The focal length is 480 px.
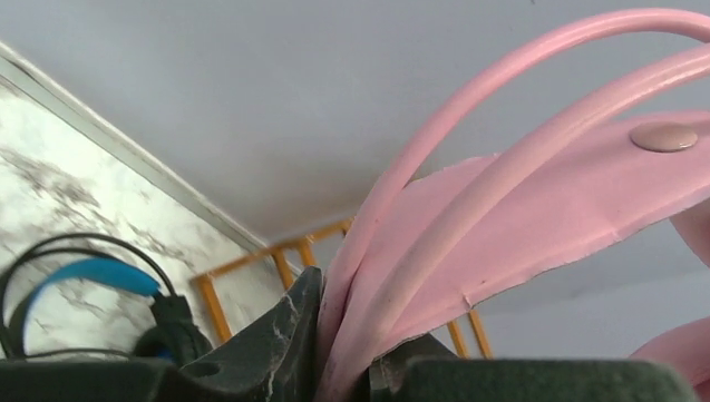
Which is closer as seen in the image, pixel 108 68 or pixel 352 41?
pixel 352 41

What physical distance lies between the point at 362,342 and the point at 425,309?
1.3 cm

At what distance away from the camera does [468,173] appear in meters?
0.110

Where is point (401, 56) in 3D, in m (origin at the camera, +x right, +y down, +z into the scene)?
(0.049, -0.150, 0.503)

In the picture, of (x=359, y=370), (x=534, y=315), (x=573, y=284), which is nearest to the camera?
(x=359, y=370)

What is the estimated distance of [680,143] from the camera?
0.094m

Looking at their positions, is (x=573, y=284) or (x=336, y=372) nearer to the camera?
(x=336, y=372)

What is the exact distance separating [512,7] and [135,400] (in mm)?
489

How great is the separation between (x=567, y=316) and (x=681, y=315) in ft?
0.606

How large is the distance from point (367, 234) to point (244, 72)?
476mm

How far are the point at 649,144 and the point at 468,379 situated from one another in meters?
0.083

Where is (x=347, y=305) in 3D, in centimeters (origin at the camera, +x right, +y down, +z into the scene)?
(-0.2, 2.2, 9.9)

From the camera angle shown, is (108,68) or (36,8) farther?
(108,68)

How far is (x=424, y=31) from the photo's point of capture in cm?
47.9

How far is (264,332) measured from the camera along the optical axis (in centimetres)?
9.4

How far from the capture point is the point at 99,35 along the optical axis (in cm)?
51.1

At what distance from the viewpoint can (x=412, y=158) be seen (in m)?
0.101

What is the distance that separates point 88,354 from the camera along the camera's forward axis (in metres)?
0.492

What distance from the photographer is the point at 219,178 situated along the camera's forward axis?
0.681 m

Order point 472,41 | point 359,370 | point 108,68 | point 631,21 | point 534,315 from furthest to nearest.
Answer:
point 534,315, point 108,68, point 472,41, point 631,21, point 359,370

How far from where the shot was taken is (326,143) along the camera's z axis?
61.3 centimetres

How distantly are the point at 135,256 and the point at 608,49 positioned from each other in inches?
22.64

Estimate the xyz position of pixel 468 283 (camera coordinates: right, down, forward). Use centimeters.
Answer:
(2.0, 1.5, 8.5)
